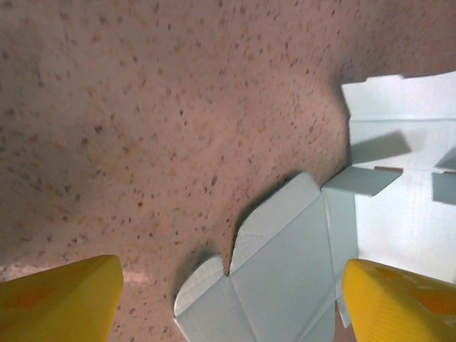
the paper box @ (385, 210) lateral side relative to the gripper: Right.
camera-to-paper box distance: 24 centimeters.
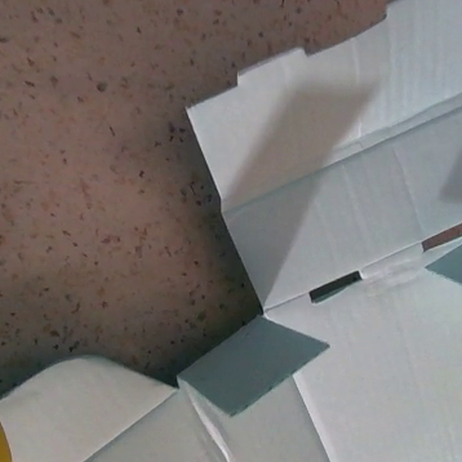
the paper box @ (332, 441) lateral side relative to the gripper: Right.
camera-to-paper box distance: 21 centimeters.
